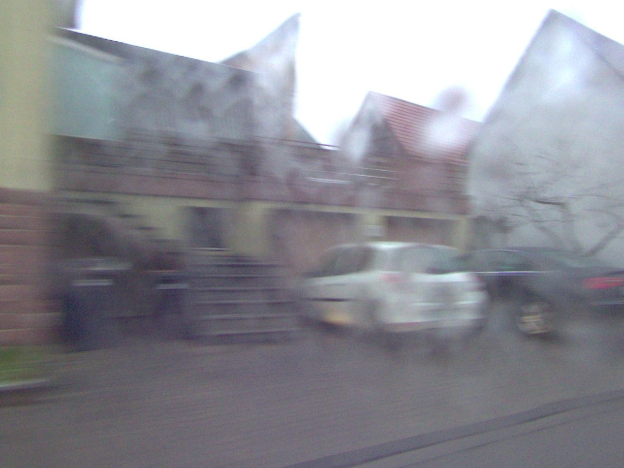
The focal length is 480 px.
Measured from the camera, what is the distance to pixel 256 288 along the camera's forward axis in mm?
7871

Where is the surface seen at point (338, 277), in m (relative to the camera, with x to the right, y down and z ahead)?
(0.41, 0.66, 7.63)

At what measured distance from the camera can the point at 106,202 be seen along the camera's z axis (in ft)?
24.2

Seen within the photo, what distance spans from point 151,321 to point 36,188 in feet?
8.30

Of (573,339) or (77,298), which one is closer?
(77,298)

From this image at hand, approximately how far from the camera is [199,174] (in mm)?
9600

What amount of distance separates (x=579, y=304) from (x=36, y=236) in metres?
7.42

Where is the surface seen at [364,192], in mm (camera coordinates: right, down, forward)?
(1163, -892, 10815)

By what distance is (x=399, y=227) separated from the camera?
38.1 ft

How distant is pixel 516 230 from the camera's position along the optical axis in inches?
759

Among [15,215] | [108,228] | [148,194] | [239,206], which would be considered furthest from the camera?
[239,206]

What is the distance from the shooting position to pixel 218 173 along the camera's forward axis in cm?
1052

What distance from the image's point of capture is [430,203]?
1166 cm

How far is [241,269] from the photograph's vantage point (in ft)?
27.2

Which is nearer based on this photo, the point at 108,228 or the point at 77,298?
the point at 77,298

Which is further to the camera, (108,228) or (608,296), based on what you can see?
(108,228)

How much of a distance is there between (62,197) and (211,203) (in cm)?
319

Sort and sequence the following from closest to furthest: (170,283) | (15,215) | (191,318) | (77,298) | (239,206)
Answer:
1. (15,215)
2. (77,298)
3. (170,283)
4. (191,318)
5. (239,206)

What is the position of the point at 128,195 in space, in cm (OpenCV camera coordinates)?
(-350, -70, 905)

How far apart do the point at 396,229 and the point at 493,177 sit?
10.4 m

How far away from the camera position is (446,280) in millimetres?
6750

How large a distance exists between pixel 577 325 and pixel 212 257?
681 centimetres

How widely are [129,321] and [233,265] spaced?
1.94 m
